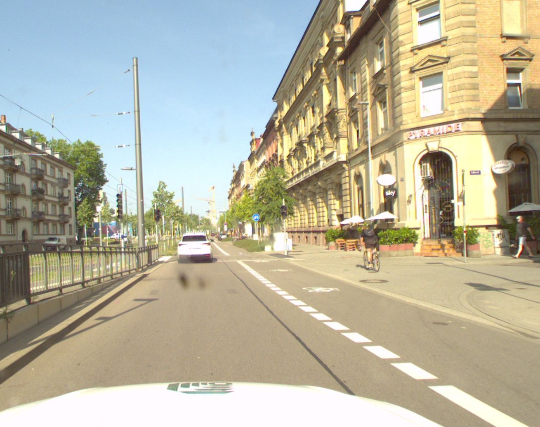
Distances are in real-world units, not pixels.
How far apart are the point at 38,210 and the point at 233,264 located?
49.5m

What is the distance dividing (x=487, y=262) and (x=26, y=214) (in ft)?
178

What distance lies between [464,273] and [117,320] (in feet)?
35.7

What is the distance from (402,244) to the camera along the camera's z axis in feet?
68.8

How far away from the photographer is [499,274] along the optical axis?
13.1 metres

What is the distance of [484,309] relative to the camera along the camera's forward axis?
8029mm

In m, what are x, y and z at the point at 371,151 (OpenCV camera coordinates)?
(5.66, -3.58, 25.51)

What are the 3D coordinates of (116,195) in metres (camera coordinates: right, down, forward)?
(-8.05, -0.96, 19.69)

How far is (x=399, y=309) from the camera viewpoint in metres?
8.09

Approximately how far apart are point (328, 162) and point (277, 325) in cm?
2634

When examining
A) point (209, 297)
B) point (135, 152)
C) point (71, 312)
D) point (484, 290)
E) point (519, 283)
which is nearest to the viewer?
point (71, 312)

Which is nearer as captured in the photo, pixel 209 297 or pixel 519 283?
pixel 209 297

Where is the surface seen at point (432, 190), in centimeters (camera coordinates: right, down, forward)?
(806, -115, 2289)

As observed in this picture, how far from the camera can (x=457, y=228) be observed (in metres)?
20.2

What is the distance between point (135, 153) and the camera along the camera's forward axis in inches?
714

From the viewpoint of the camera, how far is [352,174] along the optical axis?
1153 inches

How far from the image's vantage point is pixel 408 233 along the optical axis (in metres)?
21.0

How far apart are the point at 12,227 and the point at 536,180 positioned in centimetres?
5226

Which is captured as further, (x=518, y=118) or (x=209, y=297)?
(x=518, y=118)

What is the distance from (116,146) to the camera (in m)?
18.1

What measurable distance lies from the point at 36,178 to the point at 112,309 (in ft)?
190

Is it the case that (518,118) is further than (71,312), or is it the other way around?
(518,118)

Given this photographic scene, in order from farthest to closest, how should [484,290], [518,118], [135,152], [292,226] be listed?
[292,226] > [518,118] > [135,152] > [484,290]
